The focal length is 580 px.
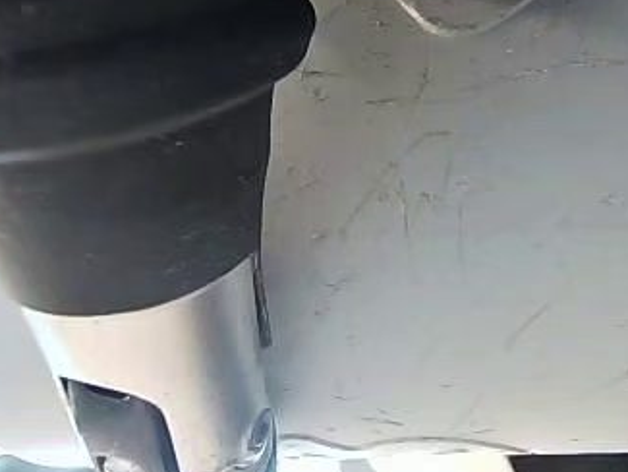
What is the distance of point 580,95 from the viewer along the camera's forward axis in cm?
7.7

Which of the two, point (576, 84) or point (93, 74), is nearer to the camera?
point (93, 74)

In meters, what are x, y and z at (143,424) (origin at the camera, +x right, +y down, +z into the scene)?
(-0.021, 0.023, 0.078)

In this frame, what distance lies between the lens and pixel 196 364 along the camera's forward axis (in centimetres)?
7.4

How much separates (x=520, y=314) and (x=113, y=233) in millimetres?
55

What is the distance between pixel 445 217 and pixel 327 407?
0.035 meters

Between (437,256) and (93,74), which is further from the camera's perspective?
(437,256)

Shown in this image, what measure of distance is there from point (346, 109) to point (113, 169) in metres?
0.036

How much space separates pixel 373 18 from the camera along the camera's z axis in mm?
82

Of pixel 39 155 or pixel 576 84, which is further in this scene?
pixel 576 84

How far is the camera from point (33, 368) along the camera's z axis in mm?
106

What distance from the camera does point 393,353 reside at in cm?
8.7

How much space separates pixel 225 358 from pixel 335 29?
1.85 inches

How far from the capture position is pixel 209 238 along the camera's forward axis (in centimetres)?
6.4

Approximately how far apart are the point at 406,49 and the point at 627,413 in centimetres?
6.4

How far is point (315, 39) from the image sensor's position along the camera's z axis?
3.24 inches

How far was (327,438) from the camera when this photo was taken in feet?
0.313

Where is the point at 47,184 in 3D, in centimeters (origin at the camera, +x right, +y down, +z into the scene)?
(-2.4, -0.5, 5.6)

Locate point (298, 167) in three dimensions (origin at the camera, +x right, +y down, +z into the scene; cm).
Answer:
(-0.2, -1.0, 8.2)

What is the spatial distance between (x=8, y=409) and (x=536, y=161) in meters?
0.096

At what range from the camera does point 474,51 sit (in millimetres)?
79
